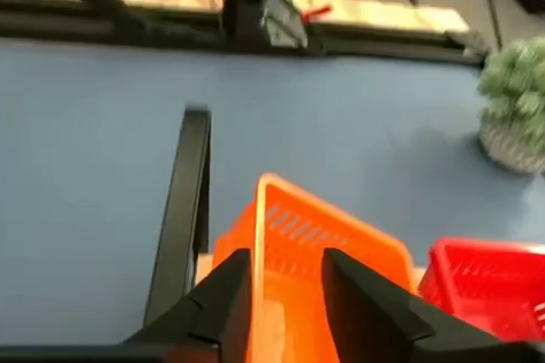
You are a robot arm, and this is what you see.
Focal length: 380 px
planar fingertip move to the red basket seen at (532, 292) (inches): right 7.0; down 3.6
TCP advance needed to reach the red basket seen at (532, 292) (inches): 5.0
